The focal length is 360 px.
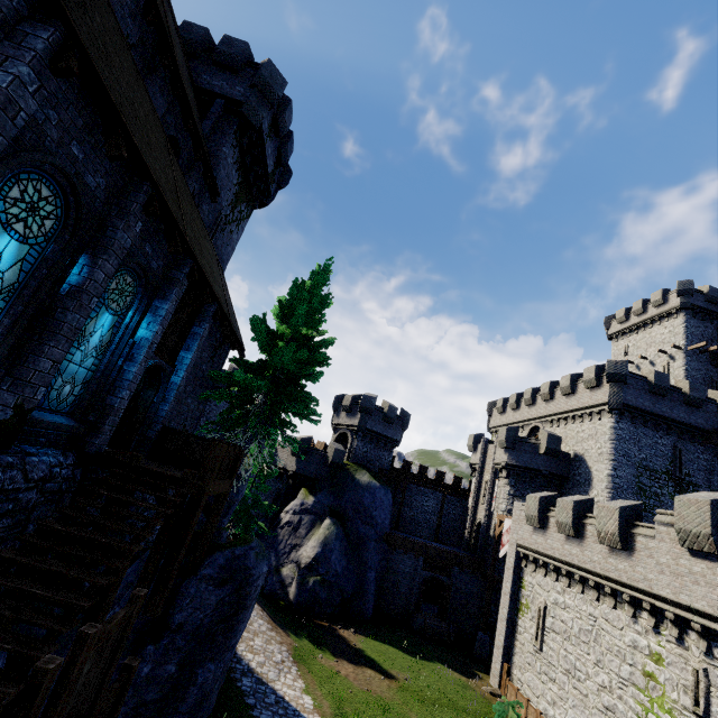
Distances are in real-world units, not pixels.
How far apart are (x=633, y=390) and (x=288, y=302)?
27.6 m

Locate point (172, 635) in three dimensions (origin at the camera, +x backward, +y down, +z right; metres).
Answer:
(-10.44, 8.04, -5.43)

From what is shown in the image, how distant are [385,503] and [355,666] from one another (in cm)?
1322

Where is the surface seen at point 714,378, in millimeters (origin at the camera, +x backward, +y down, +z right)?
(-36188, 1979, 35792)

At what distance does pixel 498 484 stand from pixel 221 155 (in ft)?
109

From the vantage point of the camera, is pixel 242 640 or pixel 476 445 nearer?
pixel 242 640

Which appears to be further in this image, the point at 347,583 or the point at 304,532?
the point at 304,532

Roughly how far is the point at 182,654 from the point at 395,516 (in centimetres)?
2943

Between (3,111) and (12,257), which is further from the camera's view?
(12,257)

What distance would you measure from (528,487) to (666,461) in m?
9.99

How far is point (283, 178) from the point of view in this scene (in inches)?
989

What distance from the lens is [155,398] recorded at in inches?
474

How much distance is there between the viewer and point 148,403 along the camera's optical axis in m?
11.8

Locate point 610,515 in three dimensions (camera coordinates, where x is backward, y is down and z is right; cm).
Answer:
(-1684, 734, 1182)

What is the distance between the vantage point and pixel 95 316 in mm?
8195

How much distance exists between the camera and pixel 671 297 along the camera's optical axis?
4016cm

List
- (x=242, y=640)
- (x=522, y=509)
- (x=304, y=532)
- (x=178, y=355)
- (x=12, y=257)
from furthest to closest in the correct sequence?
(x=304, y=532), (x=522, y=509), (x=242, y=640), (x=178, y=355), (x=12, y=257)

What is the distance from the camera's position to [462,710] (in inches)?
710

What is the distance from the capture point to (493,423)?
46000 mm

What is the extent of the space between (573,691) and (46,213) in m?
26.3

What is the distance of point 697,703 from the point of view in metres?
12.3

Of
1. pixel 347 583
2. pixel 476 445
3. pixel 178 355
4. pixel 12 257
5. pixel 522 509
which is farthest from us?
pixel 476 445

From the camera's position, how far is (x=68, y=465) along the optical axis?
8.23 metres
